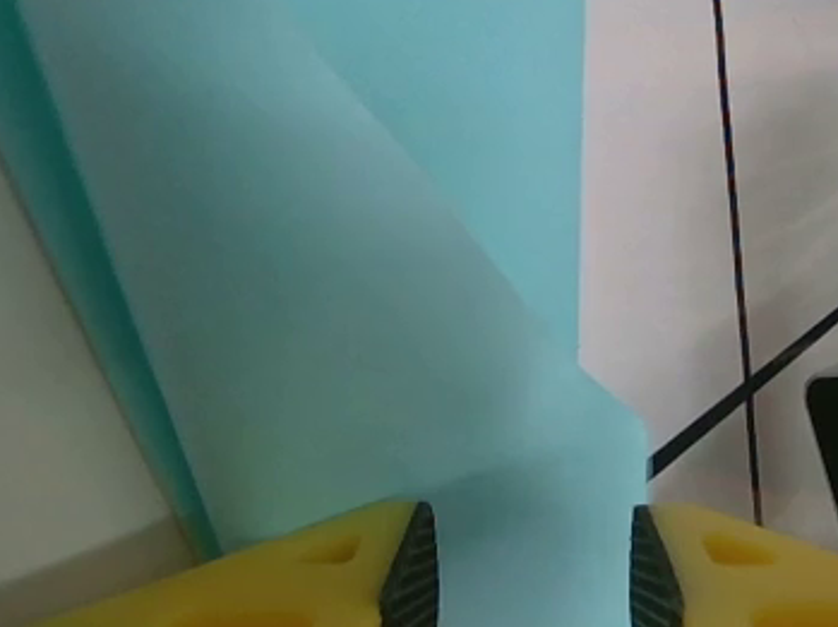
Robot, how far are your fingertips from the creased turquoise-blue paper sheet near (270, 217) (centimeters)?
4.1 cm.
